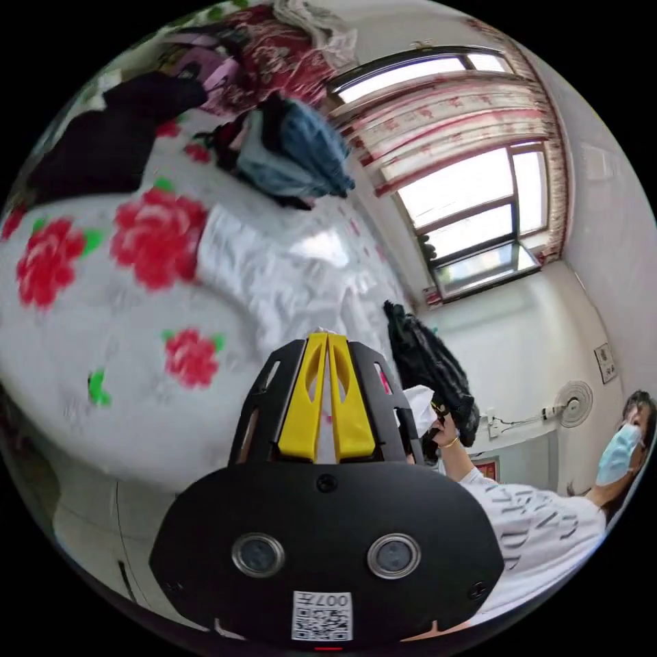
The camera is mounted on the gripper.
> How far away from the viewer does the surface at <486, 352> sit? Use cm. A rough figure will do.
about 172 centimetres
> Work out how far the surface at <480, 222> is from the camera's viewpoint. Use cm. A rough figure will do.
about 161 centimetres
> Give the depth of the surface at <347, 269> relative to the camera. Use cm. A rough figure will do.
about 75 centimetres
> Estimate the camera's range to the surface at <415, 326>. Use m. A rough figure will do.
about 1.07 metres
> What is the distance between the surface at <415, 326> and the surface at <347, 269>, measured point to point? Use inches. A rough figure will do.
about 23 inches
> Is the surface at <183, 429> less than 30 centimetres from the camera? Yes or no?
yes
